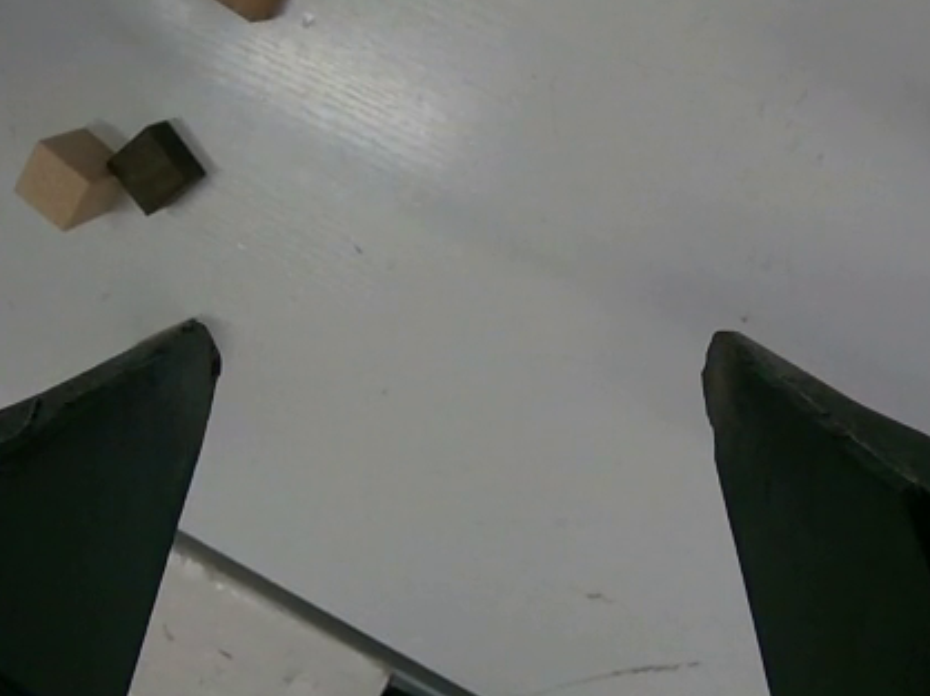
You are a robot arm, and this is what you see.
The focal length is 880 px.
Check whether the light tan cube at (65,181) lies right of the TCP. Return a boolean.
false
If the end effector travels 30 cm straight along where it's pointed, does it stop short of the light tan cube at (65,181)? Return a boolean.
false
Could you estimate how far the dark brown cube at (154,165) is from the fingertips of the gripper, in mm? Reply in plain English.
The dark brown cube at (154,165) lies roughly 273 mm from the fingertips.
